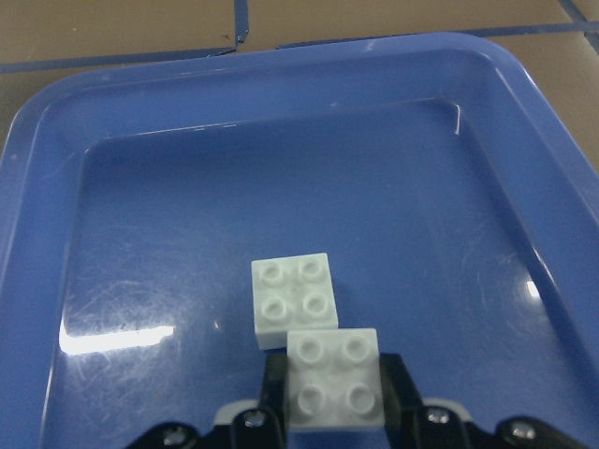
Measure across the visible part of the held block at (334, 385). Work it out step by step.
Physical size ≈ 3.2 cm
Edges: (333, 329), (335, 429)
Apparent size = √((335 − 333)² + (429 − 329)²) = 100 px
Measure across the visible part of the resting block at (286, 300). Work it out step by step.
Physical size ≈ 3.2 cm
Edges: (254, 305), (333, 294)
Apparent size = √((333 − 254)² + (305 − 294)²) = 80 px
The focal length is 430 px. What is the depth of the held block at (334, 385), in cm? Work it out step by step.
Depth = focal length × physical size ÷ apparent size = 430 × 3.2 ÷ 100 = 13.8 cm
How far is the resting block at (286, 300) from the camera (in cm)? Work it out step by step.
Depth = focal length × physical size ÷ apparent size = 430 × 3.2 ÷ 80 = 17.2 cm
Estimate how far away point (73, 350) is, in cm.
18.0
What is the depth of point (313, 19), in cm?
31.4
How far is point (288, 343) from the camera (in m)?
0.152
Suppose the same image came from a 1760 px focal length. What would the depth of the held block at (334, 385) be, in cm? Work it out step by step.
Depth = focal length × physical size ÷ apparent size = 1760 × 3.2 ÷ 100 = 56.3 cm
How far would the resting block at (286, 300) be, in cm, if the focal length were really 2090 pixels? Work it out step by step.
Depth = focal length × physical size ÷ apparent size = 2090 × 3.2 ÷ 80 = 83.6 cm
